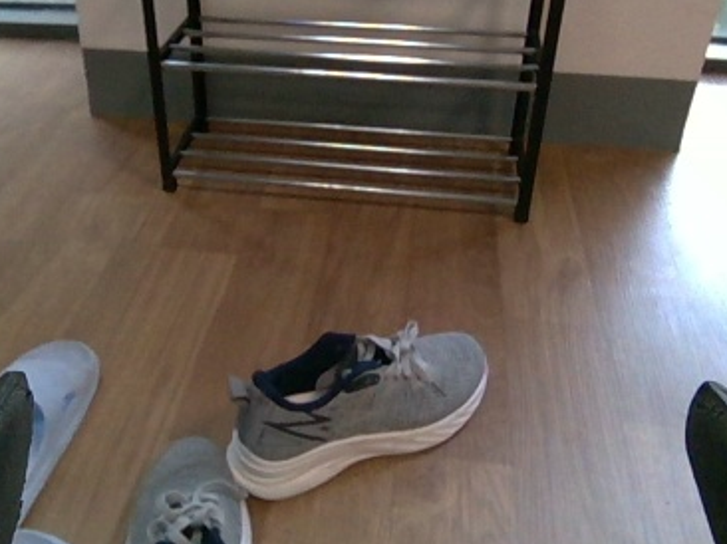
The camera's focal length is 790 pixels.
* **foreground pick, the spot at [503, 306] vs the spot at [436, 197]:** spot at [503, 306]
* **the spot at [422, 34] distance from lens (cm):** 119.8
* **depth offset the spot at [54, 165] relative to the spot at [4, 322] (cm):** 28.6
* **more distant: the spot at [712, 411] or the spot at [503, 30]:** spot at [503, 30]
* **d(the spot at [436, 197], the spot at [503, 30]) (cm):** 31.1
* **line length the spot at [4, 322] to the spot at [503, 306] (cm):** 55.3
